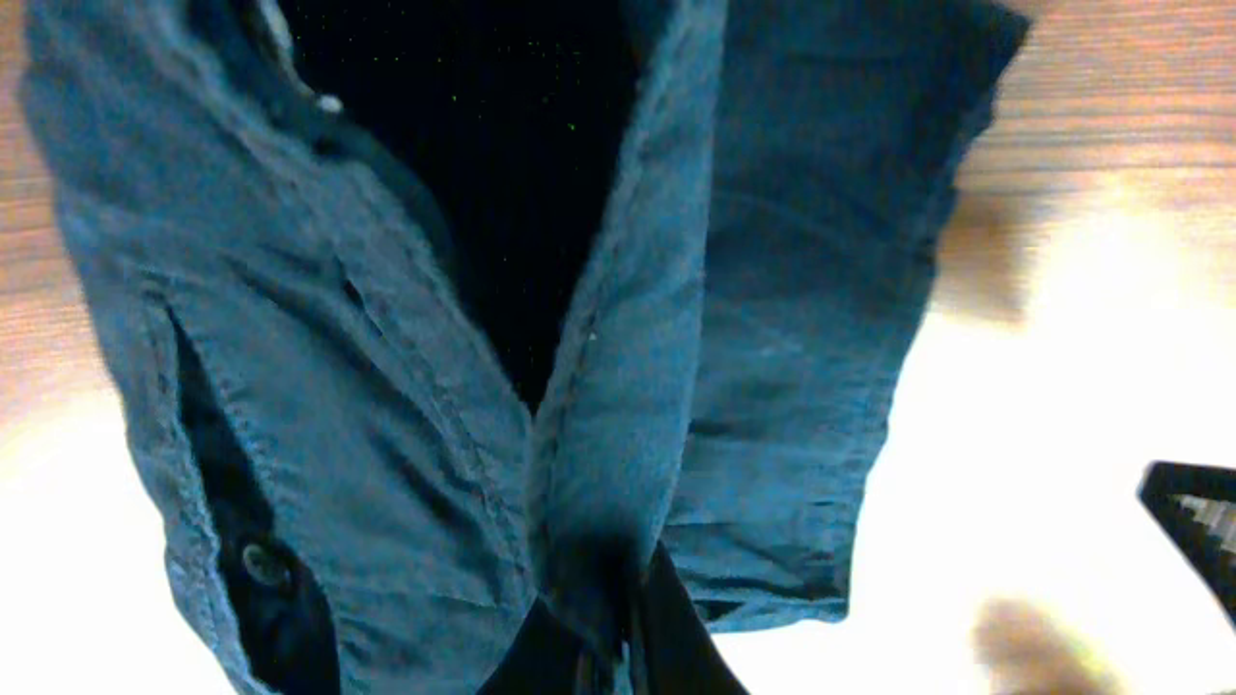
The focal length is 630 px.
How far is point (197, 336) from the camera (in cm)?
23.0
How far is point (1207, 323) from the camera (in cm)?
28.4
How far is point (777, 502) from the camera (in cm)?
28.2
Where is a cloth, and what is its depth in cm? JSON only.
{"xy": [387, 348], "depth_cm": 23.5}
